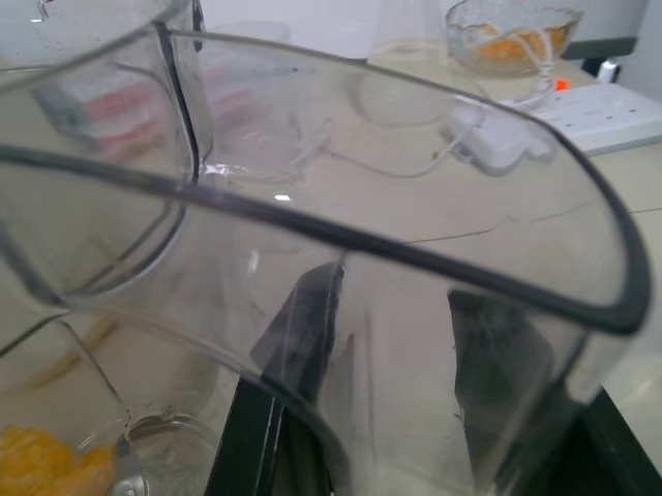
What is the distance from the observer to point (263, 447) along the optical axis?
5.7 centimetres

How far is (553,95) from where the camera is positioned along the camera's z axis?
426mm

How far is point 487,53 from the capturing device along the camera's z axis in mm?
488

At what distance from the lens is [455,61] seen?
47.8 centimetres

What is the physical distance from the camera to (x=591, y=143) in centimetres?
35.9

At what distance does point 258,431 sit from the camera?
60mm

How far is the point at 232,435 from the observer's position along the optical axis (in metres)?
0.059
